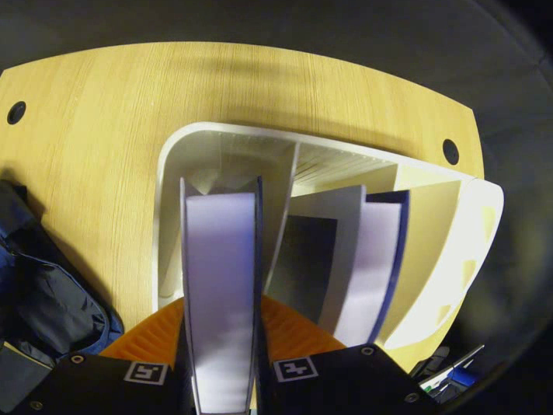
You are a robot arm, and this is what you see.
The distance from the camera to the spot at pixel (32,99) is 245 mm.
The scene depth at the spot at pixel (74,36) is 199 mm.
The camera is separated from the spot at pixel (376,267) by 119 mm.
The distance separating the spot at pixel (93,326) and the spot at pixel (32,99) is roughly 468 mm.
The distance from the spot at pixel (245,298) to the spot at pixel (362,278) is 59 mm.
distance from the spot at pixel (311,160) to the spot at pixel (74,36) is roughly 404 mm
